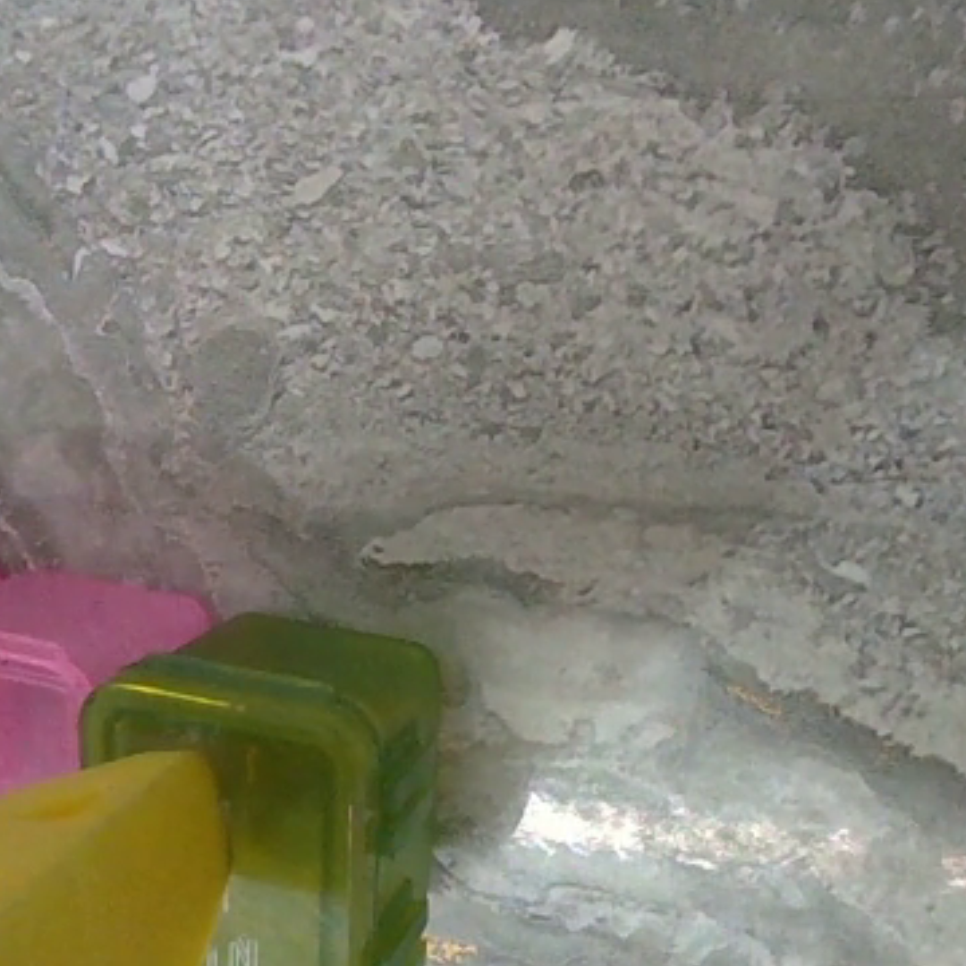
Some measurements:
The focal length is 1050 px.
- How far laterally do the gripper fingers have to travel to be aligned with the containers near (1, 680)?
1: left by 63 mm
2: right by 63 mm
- 1
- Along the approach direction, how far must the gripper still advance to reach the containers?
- 11 mm
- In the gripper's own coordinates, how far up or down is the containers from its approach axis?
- up by 3 mm
